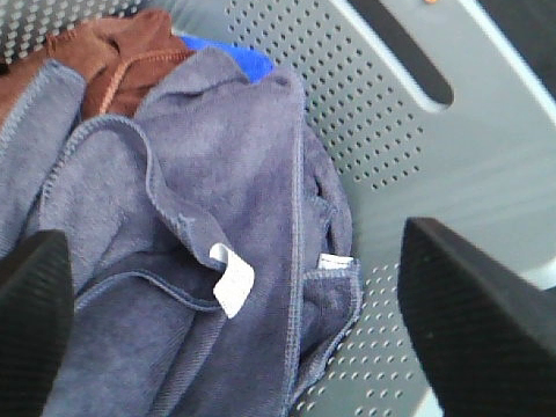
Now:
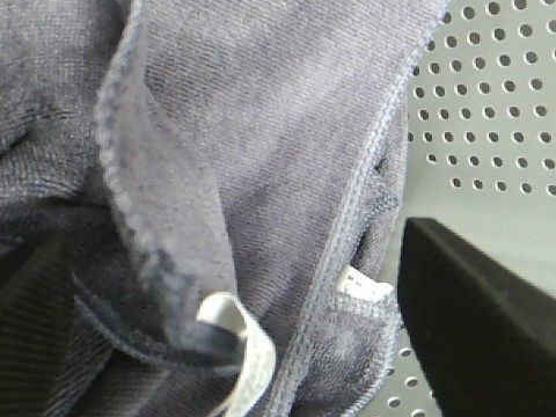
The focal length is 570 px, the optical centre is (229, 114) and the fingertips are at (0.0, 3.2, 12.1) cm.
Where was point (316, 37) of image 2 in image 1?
[242, 136]
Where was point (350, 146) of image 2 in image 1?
[286, 183]
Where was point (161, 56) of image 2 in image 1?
[171, 171]
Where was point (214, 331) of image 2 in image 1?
[220, 264]
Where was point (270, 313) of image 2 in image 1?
[276, 287]
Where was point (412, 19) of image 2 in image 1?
[287, 110]
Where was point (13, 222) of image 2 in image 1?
[127, 263]
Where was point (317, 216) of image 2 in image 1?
[283, 226]
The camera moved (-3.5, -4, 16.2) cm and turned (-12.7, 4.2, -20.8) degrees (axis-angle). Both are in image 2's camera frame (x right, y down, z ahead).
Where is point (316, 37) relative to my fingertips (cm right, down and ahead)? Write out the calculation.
In image 1: (242, 136)
Lens distortion: small
With the camera's turn undone = (242, 136) rotated by (12.7, -4.2, 20.8) degrees = (215, 7)
Disparity in x = 215 - 316 = -101 px
Pixels from centre = 215 - 229 = -14 px
Depth = (focal length × move right - pixels from centre × move ahead) / disparity = (570 × (-3.5) - (-14) × 16.2) / (-101) = (-1995 - (-226.8)) / (-101) = -1768.2 / (-101) = 17.5 cm
Right of the camera = (x - centre x) × depth / focal length = (316 - 229) × 17.5 / 570 = 2.7 cm
Down from the camera = (y - centre y) × depth / focal length = (37 - 114) × 17.5 / 570 = -2.4 cm
Offset = (right, down, depth) - fingertips = (2.7, -2.4, 17.5) - (0.0, 3.2, 12.1) = (2.7, -5.6, 5.4) cm
Between the fingers? no
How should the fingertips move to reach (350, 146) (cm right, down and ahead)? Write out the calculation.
In image 1: (286, 183)
Lens distortion: small
With the camera's turn undone = (286, 183) rotated by (12.7, -4.2, 20.8) degrees = (239, 67)
Disparity in x = 239 - 350 = -111 px
Pixels from centre = 239 - 229 = 10 px
Depth = (focal length × move right - pixels from centre × move ahead) / disparity = (570 × (-3.5) - 10 × 16.2) / (-111) = (-1995 - 162) / (-111) = -2157 / (-111) = 19.4 cm
Right of the camera = (x - centre x) × depth / focal length = (350 - 229) × 19.4 / 570 = 4.1 cm
Down from the camera = (y - centre y) × depth / focal length = (146 - 114) × 19.4 / 570 = 1.1 cm
Offset = (right, down, depth) - fingertips = (4.1, 1.1, 19.4) - (0.0, 3.2, 12.1) = (4.1, -2.1, 7.3) cm
Between the fingers? no
